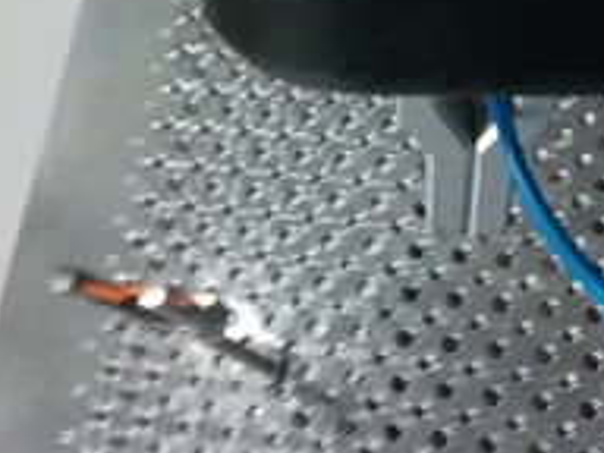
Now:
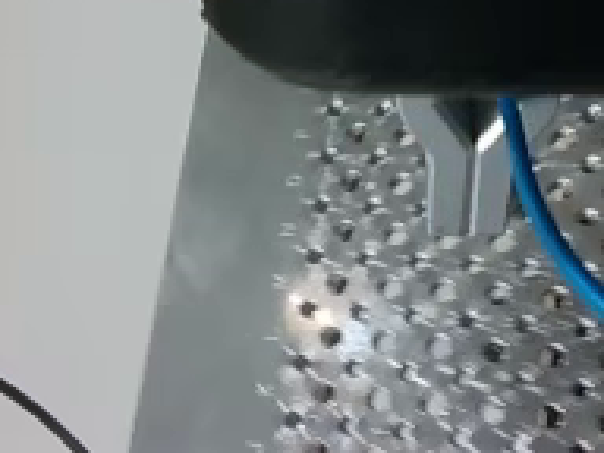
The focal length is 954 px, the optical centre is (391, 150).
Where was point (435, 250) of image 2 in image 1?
[201, 418]
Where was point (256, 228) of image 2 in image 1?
[52, 386]
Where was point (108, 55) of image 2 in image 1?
out of view
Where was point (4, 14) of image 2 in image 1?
out of view
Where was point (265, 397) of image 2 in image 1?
out of view
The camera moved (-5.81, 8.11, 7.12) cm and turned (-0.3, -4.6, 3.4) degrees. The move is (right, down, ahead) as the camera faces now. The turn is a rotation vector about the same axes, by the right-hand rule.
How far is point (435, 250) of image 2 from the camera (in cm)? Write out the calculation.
In image 1: (201, 418)
Lens distortion: small
Corrected for the turn = (201, 418) rotated by (0.3, 4.6, -3.4) degrees = (295, 418)
Shift in y = 418 - 250 = 168 px
Pixels from centre = 418 - 150 = 268 px
Depth = (focal length * move down - pixels from centre * move ahead) / shift = (954 * 8.11 - 268 * 7.12) / 168 = (7736.94 - 1908.16) / 168 = 5828.78 / 168 = 34.7 cm
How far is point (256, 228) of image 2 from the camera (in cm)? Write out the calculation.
In image 1: (52, 386)
Lens distortion: small
Corrected for the turn = (52, 386) rotated by (0.3, 4.6, -3.4) degrees = (150, 392)
Shift in y = 392 - 228 = 164 px
Pixels from centre = 392 - 150 = 242 px
Depth = (focal length * move down - pixels from centre * move ahead) / shift = (954 * 8.11 - 242 * 7.12) / 164 = (7736.94 - 1723.04) / 164 = 6013.9 / 164 = 36.7 cm
